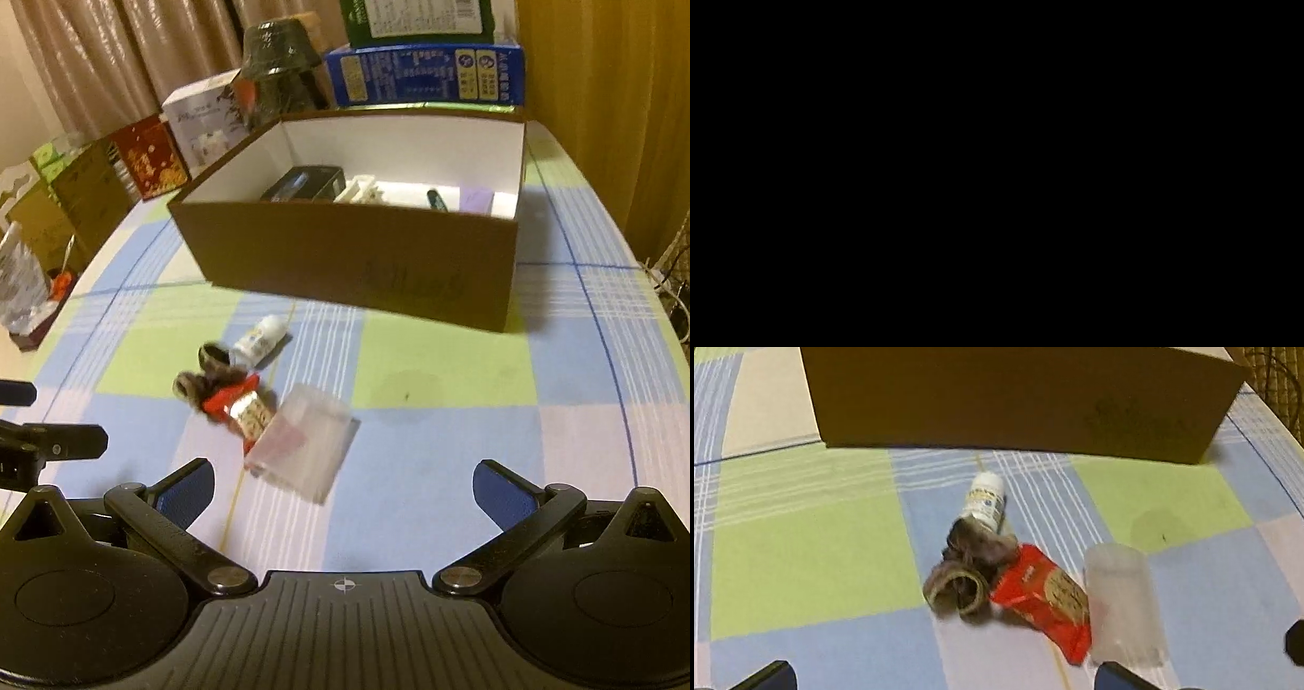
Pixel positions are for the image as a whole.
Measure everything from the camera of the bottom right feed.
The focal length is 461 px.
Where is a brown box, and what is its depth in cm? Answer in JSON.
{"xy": [1017, 391], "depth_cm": 32.1}
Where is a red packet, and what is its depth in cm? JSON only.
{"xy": [1045, 597], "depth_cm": 26.3}
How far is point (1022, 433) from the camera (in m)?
0.360
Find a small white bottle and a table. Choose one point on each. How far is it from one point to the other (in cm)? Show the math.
Small white bottle: pixel (985, 495), depth ≈ 31.4 cm
Table: pixel (808, 557), depth ≈ 31.5 cm
Offset across the image ≈ 13.1 cm
Depth offset = 31.5 − 31.4 = 0.1 cm
Total distance = √(offset across the image² + depth offset²) = √(13.1² + 0.1²) = 13.1 cm
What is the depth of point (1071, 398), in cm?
32.3
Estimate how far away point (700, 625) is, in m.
0.281
